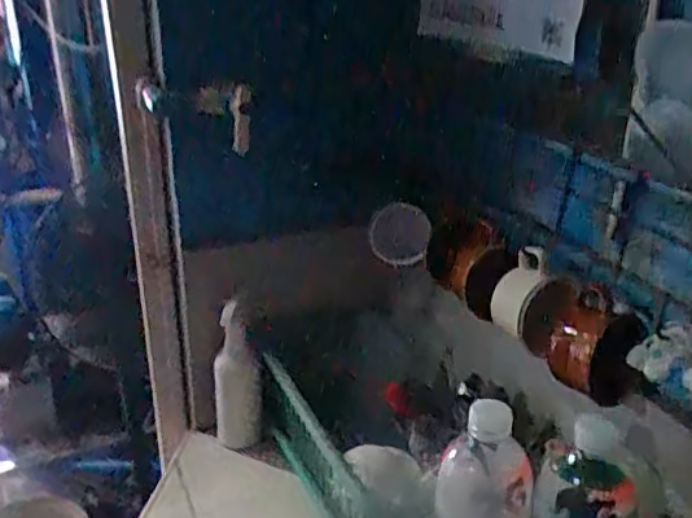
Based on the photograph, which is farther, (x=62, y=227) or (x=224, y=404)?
(x=62, y=227)

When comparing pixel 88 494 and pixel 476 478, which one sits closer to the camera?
pixel 476 478

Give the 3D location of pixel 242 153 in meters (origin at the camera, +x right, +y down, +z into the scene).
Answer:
(-0.130, -0.133, 0.918)

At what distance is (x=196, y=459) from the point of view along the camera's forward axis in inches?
44.10

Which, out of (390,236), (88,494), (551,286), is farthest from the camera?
(88,494)

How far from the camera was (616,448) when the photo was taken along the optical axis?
2.250 feet

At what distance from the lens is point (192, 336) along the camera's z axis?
1.060m

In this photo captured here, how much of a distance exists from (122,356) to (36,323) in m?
0.304

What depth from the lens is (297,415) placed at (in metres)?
0.923

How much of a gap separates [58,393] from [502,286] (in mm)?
1504

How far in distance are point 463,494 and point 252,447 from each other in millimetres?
422

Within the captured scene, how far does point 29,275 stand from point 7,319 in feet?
0.435

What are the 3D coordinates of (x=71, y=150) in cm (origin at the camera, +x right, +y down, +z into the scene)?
(-69.6, -27.5, 184.9)

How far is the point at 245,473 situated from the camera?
1.077 m

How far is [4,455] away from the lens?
6.133ft

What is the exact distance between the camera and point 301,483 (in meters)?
1.018

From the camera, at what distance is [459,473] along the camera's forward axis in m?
0.733

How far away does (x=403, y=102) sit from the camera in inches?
25.62

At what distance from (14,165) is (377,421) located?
140.6cm

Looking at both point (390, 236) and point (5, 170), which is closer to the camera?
point (390, 236)

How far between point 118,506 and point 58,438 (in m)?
0.251

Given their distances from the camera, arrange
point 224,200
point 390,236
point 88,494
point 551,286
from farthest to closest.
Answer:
point 88,494, point 224,200, point 390,236, point 551,286

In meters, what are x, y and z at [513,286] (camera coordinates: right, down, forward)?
(0.176, 0.029, 0.761)
